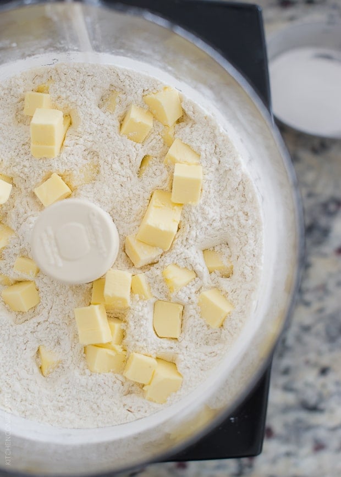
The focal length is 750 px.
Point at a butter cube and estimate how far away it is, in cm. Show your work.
Position in the image: (160, 221)
Endpoints: (154, 246), (166, 192)
Size in the image = √((166 − 154)² + (246 − 192)²) = 55 px
Real size ≈ 2.5 cm
Depth = focal length × real size / size in the image = 750 × 2.5 / 55 = 34.1 cm
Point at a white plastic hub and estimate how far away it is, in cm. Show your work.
Position in the image: (75, 242)
Endpoints: (32, 234), (117, 248)
Size in the image = √((117 − 32)² + (248 − 234)²) = 86 px
Real size ≈ 3.9 cm
Depth = focal length × real size / size in the image = 750 × 3.9 / 86 = 34.0 cm
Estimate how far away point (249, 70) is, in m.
0.379
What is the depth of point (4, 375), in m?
0.348
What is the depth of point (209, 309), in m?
0.338
